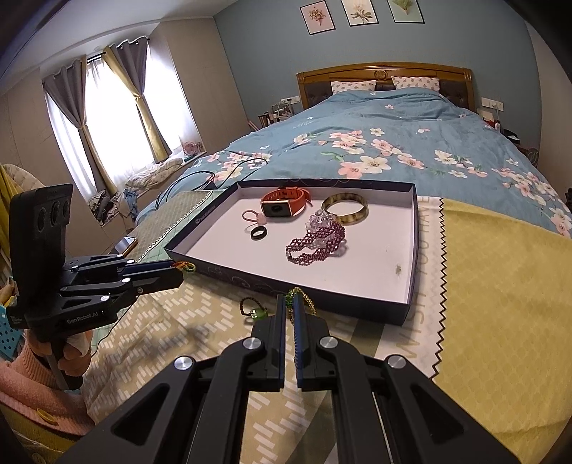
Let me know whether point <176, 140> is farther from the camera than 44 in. Yep
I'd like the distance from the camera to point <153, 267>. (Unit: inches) 6.7 in
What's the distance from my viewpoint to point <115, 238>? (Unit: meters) 1.607 m
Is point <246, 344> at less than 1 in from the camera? Nope
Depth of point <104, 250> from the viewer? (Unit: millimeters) 1515 mm
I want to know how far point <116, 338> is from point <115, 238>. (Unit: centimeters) 199.1 cm
